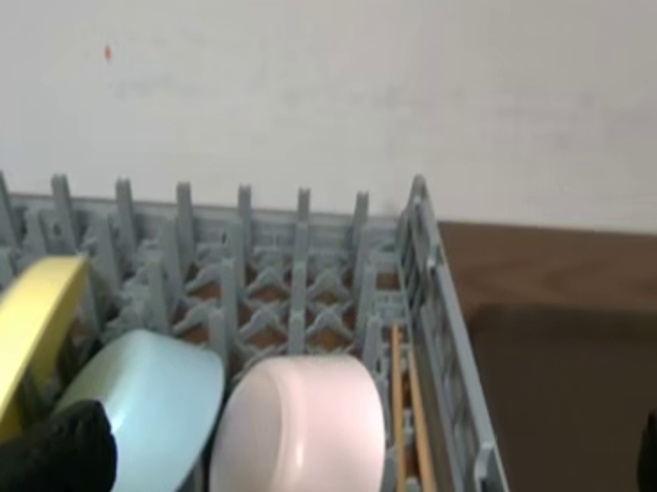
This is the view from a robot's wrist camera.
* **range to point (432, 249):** 45.9cm
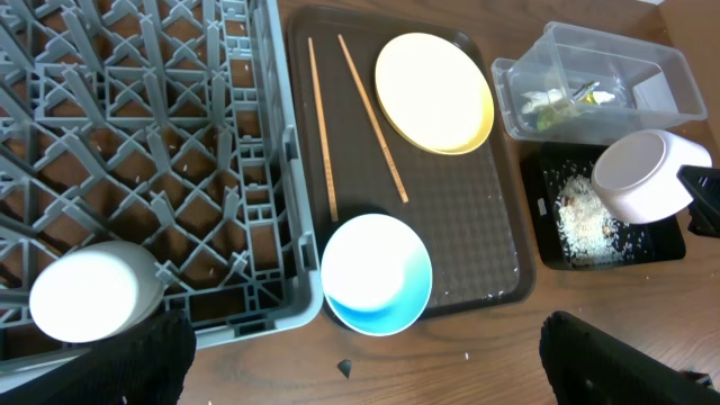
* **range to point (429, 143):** 48.4cm
